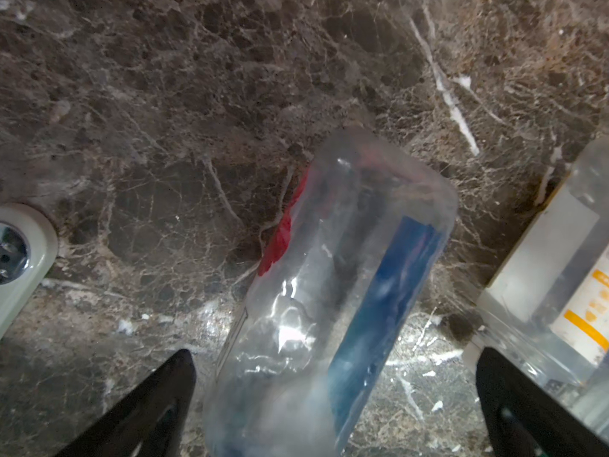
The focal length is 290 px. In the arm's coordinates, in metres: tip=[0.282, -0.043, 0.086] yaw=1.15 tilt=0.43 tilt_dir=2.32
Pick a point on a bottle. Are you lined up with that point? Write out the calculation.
Bottle: at (567, 289)
Where the gripper would land: (307, 282)
Gap right in the picture ≈ 0.123 m
Gap up in the picture ≈ 0.007 m (as if seen from straight overhead; perspective puts the point's pixel below the landing spot)
Picture right, in the arm's axes = (cos(yaw), sin(yaw)) = (cos(1.15), sin(1.15)) = (0.408, 0.913)
Picture up, in the arm's axes = (-sin(yaw), cos(yaw)) = (-0.913, 0.408)
Move = gap right × picture right + gap up × picture up = 0.123 × (0.408, 0.913) + 0.007 × (-0.913, 0.408) = (0.044, 0.115) m
Goal = tip + move = (0.282, -0.043) + (0.044, 0.115) = (0.326, 0.072) m
Length of the move = √(0.044² + 0.115²) = 0.123 m
Lined up (within 0.02 m)? 0.123 ≥ 0.02, so no
